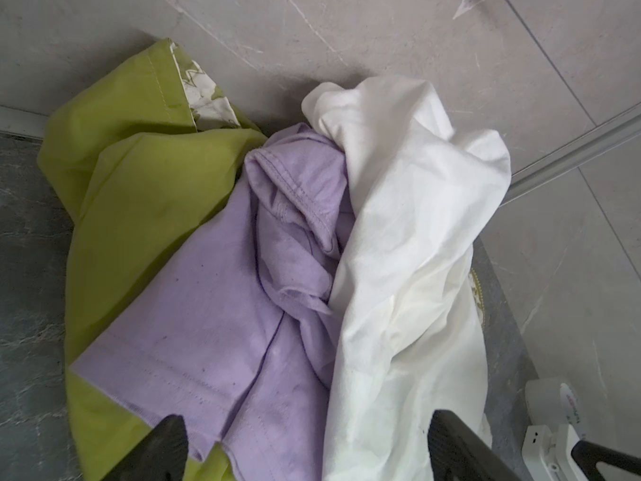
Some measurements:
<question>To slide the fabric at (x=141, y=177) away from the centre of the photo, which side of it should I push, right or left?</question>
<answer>right</answer>
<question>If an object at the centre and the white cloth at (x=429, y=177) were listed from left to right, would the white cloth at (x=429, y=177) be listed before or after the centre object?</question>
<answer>after</answer>
